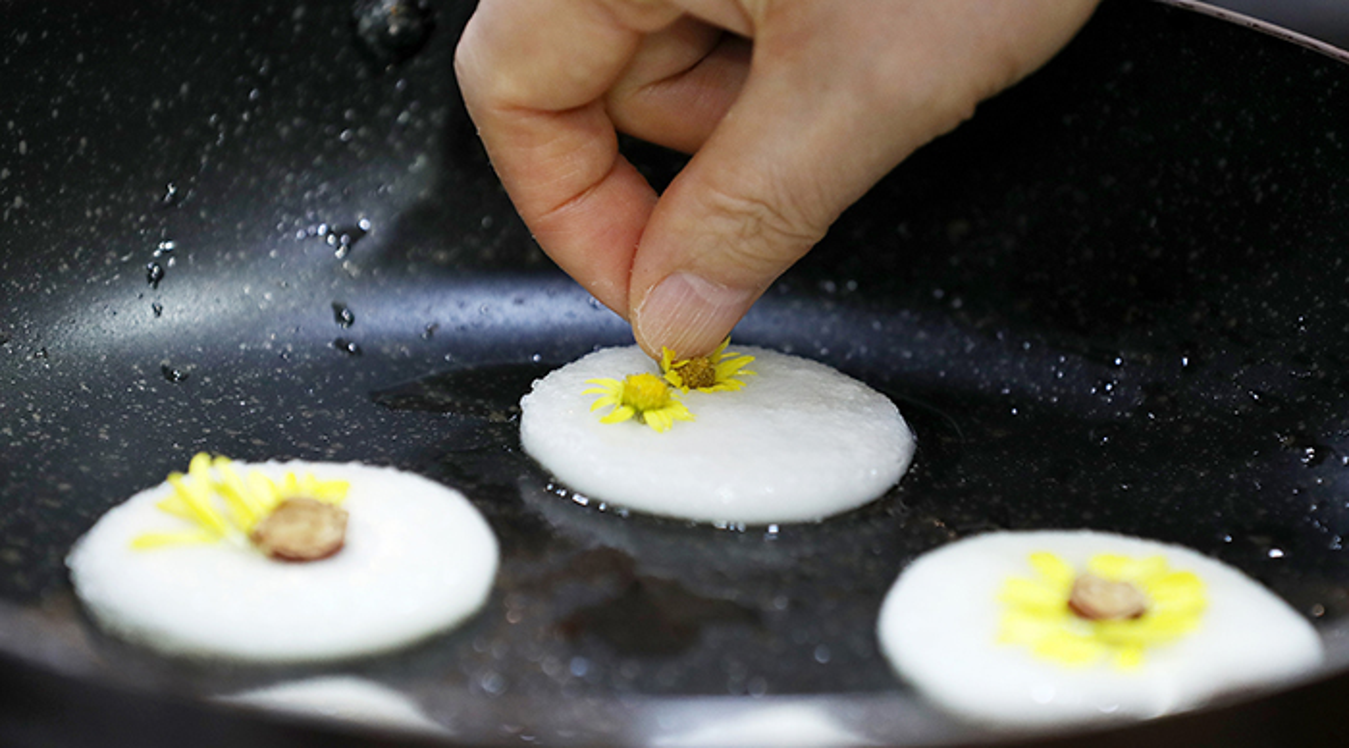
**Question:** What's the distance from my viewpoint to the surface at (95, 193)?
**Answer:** That's 333 millimetres.

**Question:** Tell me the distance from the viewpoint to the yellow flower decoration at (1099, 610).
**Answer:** Depth: 242 millimetres.

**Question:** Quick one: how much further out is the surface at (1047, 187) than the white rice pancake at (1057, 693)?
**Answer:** Roughly 115 millimetres farther from the camera.

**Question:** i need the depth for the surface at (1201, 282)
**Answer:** It's about 333 millimetres away.

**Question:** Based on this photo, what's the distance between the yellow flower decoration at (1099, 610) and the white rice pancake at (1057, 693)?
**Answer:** My estimate is 16 millimetres.

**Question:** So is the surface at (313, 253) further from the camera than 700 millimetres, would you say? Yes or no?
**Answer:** No.

